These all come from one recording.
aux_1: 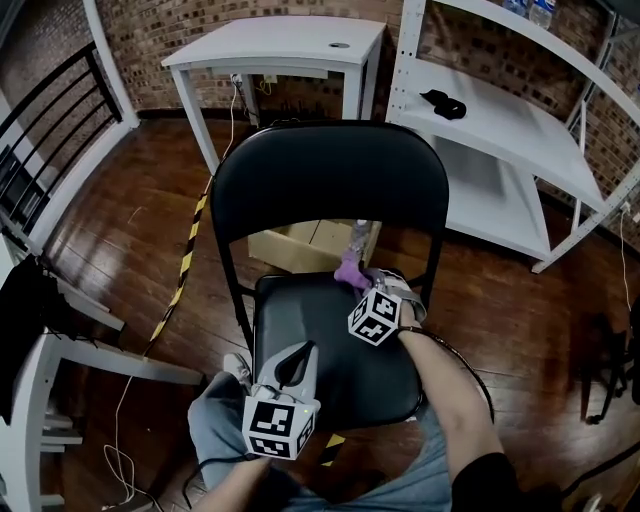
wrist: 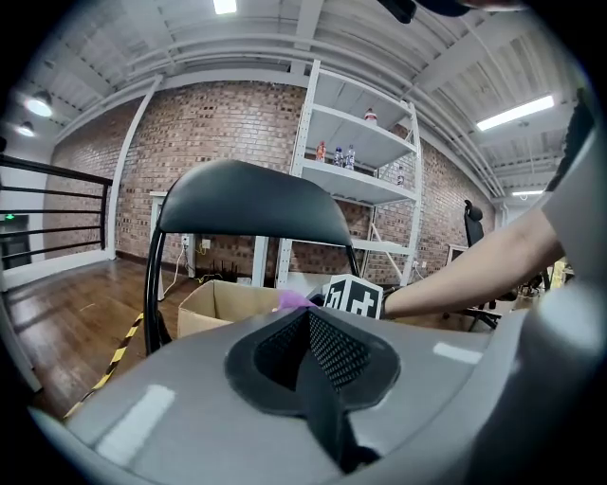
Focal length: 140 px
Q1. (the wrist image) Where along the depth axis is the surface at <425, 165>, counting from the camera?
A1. Roughly 1.69 m.

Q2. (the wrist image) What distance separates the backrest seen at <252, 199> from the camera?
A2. Roughly 0.28 m.

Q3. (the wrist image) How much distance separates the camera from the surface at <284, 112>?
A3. Roughly 1.26 m.

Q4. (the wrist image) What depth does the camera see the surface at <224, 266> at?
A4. Roughly 1.30 m.

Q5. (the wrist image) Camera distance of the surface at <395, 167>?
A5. Roughly 1.59 m.

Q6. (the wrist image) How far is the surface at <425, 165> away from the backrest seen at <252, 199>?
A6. Roughly 2.68 m.

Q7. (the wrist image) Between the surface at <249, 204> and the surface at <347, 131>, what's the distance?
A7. Roughly 1.09 m.

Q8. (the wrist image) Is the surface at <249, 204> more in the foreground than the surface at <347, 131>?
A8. Yes.

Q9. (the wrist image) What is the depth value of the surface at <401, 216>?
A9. Roughly 1.66 m.

